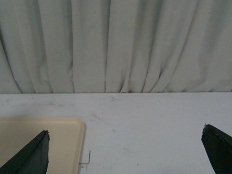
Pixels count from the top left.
How far back from the lens is the plate at column 62, row 153 (cm)? Roughly is fine. Return JSON. Answer: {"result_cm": 41}
Report the depth value at the surface at column 137, row 58. [cm] Roughly is fine. Return JSON. Answer: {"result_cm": 56}
Along the viewing direction, how far away is the surface at column 47, row 142 (cm)? Roughly is fine. Return JSON. Answer: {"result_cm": 10}
Along the viewing direction, how far away is the surface at column 0, row 62 (cm)? Roughly is fine. Return JSON. Answer: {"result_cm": 53}
i need the depth for the surface at column 209, row 62
[cm] Roughly is fine. Return JSON. Answer: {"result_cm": 58}
What is the Euclidean distance between the surface at column 209, row 62 and the surface at column 0, row 62 (cm)? Roughly is fine. Return JSON. Answer: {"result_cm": 62}
Distance from the plate at column 62, row 153 to the surface at column 184, row 32 (cm)? Roughly is fine. Return JSON. Answer: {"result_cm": 43}
quick check: the surface at column 148, row 108 or the surface at column 128, row 23 closer to cam? Return JSON. Answer: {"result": "surface at column 128, row 23"}
